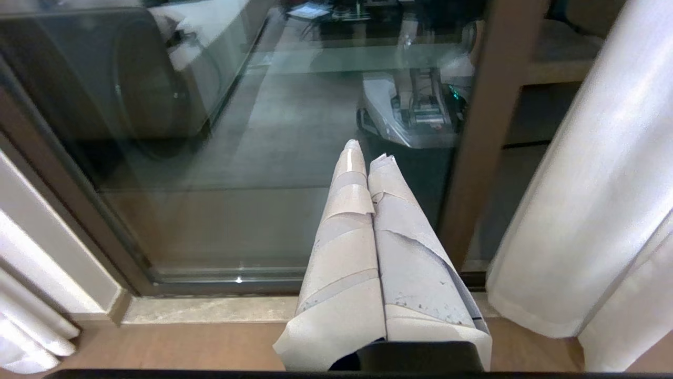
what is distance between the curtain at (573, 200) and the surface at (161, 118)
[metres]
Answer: 0.903 m.
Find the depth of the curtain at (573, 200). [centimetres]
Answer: 74.7 cm.
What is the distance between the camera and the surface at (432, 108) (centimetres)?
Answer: 67.5 cm.
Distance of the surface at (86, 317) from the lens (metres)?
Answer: 1.016 m.
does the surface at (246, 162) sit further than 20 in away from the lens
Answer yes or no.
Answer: Yes.
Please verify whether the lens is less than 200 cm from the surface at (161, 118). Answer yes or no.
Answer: Yes.
